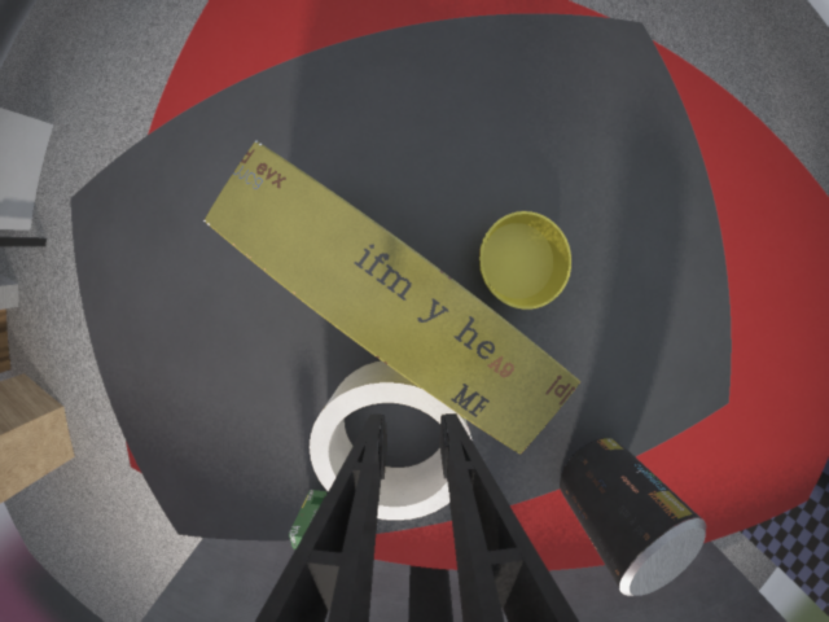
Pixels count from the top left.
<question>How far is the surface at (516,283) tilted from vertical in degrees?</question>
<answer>Around 90 deg.</answer>
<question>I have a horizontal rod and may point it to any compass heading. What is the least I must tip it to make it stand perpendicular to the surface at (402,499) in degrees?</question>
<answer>Around 1 deg.</answer>
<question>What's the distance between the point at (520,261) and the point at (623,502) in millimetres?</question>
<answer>Around 173 millimeters.</answer>
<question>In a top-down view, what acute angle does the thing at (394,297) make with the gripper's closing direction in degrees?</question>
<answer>Around 37 deg.</answer>
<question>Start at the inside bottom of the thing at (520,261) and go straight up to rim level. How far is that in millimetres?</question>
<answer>Around 19 millimeters.</answer>
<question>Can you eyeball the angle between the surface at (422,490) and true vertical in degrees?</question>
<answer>Around 0 deg.</answer>
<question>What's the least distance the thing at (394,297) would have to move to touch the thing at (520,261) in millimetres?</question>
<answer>Around 11 millimeters.</answer>
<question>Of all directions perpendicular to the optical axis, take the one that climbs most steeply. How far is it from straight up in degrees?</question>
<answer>Around 83 deg.</answer>
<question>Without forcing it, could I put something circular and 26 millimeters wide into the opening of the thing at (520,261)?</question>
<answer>Yes.</answer>
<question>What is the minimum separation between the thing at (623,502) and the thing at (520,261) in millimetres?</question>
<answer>Around 127 millimeters.</answer>
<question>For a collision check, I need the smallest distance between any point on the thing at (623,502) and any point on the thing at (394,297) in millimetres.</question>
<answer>Around 103 millimeters.</answer>
